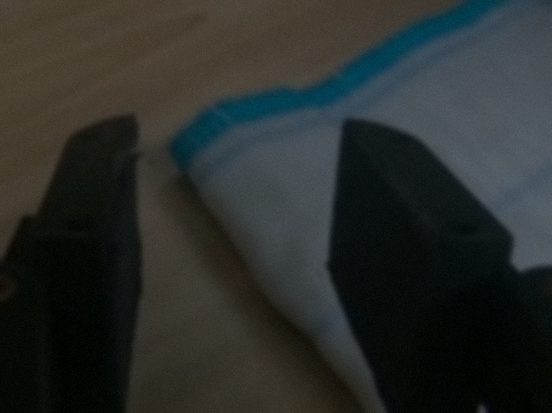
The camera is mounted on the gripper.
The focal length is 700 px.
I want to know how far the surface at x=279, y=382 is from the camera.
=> Roughly 14cm.
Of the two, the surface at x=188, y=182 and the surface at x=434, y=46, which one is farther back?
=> Farther: the surface at x=434, y=46
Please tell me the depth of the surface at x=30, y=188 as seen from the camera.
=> About 15cm from the camera.
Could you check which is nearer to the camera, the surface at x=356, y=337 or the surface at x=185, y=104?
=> Pretty sure it's the surface at x=356, y=337.
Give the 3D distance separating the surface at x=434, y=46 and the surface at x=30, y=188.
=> 11cm or so.
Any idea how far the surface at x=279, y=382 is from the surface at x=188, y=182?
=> About 5cm, straight-line.
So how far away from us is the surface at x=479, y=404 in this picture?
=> Looks like 8cm.
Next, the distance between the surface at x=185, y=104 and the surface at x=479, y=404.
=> Straight line: 11cm.
